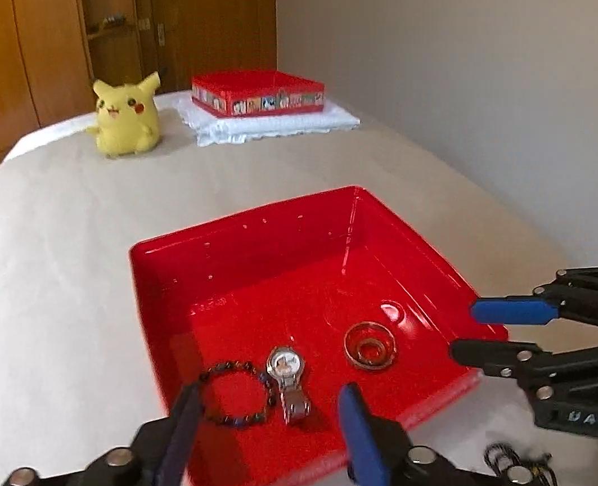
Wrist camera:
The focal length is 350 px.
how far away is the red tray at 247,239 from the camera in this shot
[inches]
roughly 13.5 inches
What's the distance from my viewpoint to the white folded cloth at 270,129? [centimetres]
roughly 65.5 centimetres
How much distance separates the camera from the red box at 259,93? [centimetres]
roughly 66.2 centimetres
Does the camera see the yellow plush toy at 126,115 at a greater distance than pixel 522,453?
yep
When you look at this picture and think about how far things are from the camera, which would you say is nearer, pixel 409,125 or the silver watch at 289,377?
the silver watch at 289,377
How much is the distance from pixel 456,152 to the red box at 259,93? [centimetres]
roughly 89.7 centimetres
